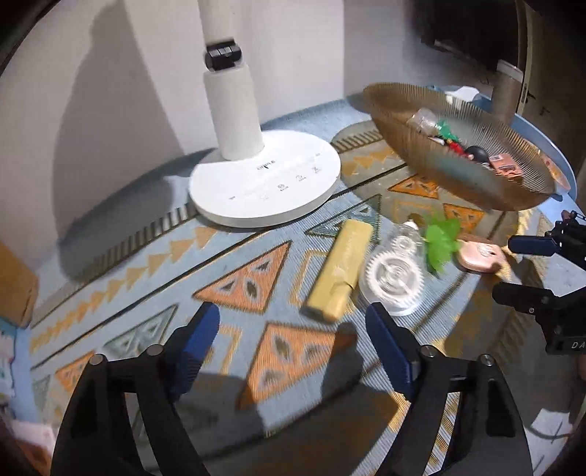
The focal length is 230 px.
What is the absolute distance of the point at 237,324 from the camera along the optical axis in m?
0.139

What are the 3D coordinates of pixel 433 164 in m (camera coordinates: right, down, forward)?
(0.118, -0.066, 0.150)

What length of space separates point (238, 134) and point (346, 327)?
0.656 feet

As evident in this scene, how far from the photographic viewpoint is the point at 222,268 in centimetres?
16.7

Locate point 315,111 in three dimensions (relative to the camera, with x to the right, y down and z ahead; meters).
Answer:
(0.039, -0.210, 0.308)

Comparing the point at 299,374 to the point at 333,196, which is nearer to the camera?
the point at 299,374

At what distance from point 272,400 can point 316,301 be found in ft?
0.220

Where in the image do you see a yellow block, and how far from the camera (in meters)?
(339, 269), 0.144 meters

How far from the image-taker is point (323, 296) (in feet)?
0.441

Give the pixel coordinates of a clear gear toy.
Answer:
(394,275)

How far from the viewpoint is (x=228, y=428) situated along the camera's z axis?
9.6 cm

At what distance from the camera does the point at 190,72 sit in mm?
188

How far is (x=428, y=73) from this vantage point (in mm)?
342

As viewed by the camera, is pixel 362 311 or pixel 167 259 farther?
pixel 167 259

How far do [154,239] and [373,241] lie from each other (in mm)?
199

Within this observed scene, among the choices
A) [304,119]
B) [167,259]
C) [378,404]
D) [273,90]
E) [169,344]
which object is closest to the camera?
[169,344]

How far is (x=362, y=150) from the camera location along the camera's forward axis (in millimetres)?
253

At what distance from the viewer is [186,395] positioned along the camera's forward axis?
0.109m

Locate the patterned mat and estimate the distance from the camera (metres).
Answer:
[154, 293], 0.157 metres

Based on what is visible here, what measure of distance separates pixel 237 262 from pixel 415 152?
17.3 cm

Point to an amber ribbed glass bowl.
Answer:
(399,121)
